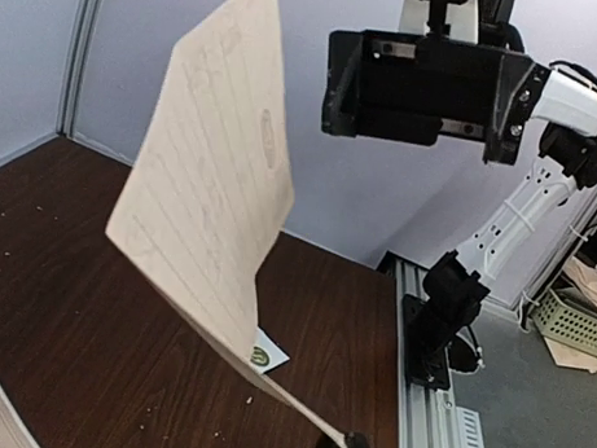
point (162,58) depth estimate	72.9 centimeters
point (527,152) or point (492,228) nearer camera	point (492,228)
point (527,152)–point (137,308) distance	66.2 centimeters
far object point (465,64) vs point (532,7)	point (532,7)
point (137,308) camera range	50.2 centimeters
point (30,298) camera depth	44.4 centimeters
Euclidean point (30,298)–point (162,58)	48.1 centimeters
